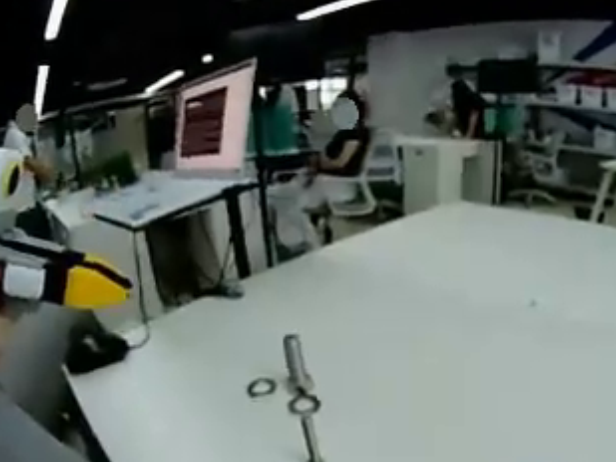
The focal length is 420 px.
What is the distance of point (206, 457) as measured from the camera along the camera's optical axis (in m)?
0.37

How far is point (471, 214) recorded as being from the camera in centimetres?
115.7

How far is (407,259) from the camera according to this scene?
0.83 metres

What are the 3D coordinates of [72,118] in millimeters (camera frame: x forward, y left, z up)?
(4832, 3182, 1579)

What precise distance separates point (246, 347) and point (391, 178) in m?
3.37

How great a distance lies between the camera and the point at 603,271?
2.182 feet

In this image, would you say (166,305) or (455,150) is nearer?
(166,305)

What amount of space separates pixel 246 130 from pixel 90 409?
1.902 ft

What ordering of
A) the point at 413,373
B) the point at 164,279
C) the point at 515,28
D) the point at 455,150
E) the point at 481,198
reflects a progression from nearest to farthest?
the point at 413,373
the point at 164,279
the point at 455,150
the point at 481,198
the point at 515,28

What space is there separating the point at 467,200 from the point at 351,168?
1.78 meters

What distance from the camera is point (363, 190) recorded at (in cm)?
270.7

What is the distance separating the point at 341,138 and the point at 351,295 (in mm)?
2107

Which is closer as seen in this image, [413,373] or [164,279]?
[413,373]

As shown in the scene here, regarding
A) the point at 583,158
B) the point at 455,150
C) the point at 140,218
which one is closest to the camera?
the point at 140,218

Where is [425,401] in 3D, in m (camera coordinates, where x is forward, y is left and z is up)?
(0.402, -0.120, -0.178)

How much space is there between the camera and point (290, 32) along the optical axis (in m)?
2.16

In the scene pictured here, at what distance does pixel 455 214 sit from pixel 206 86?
0.76 m

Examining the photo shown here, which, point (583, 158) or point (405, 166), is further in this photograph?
point (583, 158)

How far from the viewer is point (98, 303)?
28.3cm

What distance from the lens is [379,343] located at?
1.743ft

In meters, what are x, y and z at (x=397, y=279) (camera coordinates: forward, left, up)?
(0.736, -0.160, -0.087)

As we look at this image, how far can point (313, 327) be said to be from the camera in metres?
0.60

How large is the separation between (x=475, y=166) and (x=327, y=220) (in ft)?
6.22
